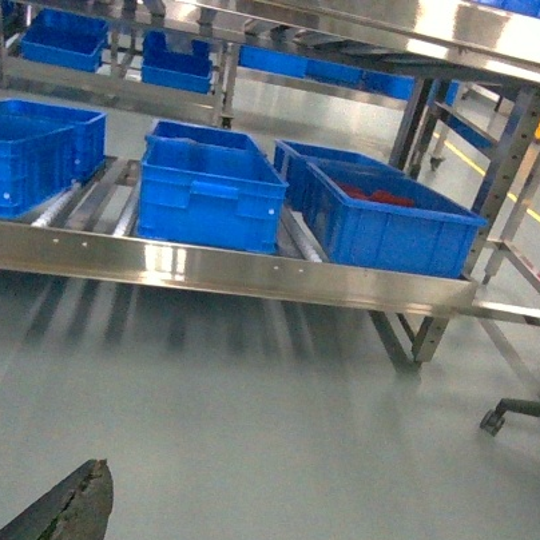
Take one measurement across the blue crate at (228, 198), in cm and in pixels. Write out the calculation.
True span ≈ 31.7 cm
Opposite edges: (142, 186), (281, 206)
Apparent span = sqrt((281 - 142)^2 + (206 - 186)^2) = 140 px
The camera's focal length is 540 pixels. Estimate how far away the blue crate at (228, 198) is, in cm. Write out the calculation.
Depth = focal length * true span / apparent span = 540 * 31.7 / 140 = 122.3 cm
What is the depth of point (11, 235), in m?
1.13
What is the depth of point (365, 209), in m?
1.23
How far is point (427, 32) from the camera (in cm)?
99.1
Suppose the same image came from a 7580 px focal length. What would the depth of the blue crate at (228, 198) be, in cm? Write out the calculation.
Depth = focal length * true span / apparent span = 7580 * 31.7 / 140 = 1716.3 cm
